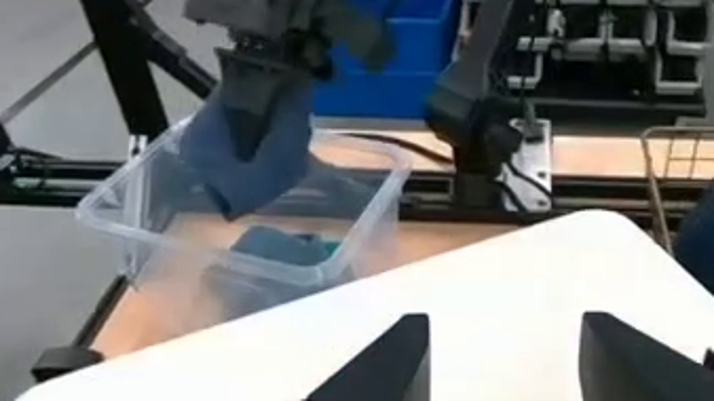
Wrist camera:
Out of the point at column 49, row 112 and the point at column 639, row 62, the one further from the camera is the point at column 49, row 112.
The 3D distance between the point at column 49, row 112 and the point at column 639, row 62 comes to 7.5 ft.
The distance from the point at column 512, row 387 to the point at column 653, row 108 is 7.2 ft.
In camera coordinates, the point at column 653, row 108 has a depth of 7.9 ft.
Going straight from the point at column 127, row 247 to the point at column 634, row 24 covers 7.0 ft.
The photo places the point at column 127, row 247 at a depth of 2.1 ft.
